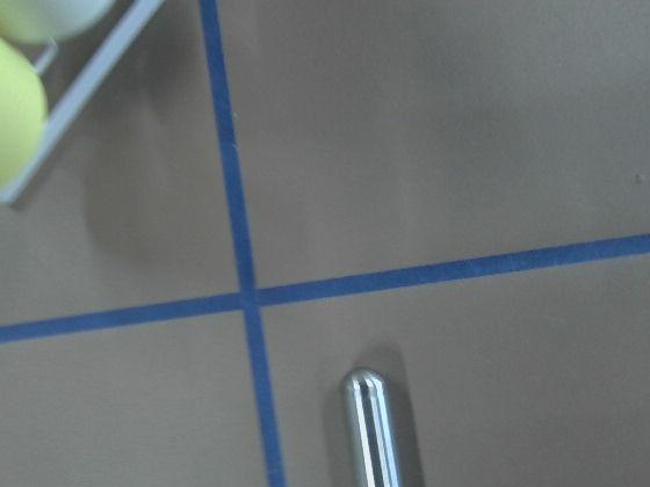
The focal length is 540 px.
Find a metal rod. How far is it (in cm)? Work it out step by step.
Location: (367, 405)
Endpoints: (356, 467), (396, 460)
Size in pixels = sqrt((396 - 356)^2 + (467 - 460)^2) = 41 px
Actual size: about 2.1 cm
Distance from the camera = focal length * actual size / size in pixels = 540 * 2.1 / 41 = 27.7 cm
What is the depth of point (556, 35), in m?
0.28
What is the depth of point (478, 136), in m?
0.28
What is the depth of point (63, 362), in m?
0.31
